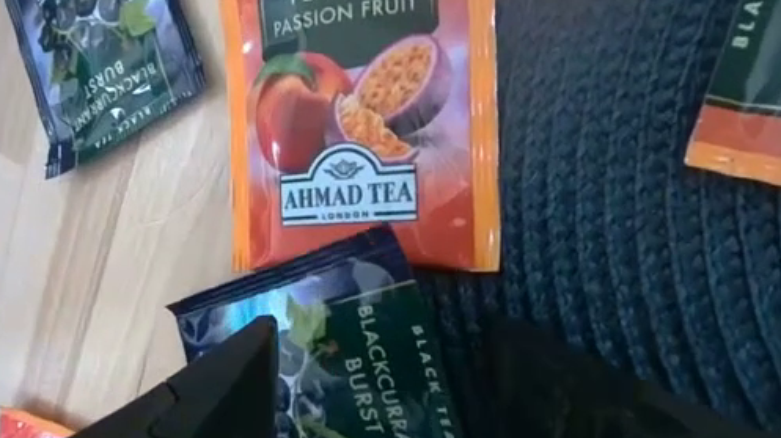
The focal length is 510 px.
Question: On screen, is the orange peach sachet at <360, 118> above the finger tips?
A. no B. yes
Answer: B.

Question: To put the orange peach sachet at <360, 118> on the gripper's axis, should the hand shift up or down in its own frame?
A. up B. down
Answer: A.

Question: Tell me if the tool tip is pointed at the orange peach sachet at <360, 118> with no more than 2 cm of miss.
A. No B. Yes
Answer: A.

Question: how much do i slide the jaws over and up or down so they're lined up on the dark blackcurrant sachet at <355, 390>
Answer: 0.6 cm to the left, then 1.0 cm down

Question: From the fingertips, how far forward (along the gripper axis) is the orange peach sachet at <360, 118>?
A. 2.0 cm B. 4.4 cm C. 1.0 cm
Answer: A.

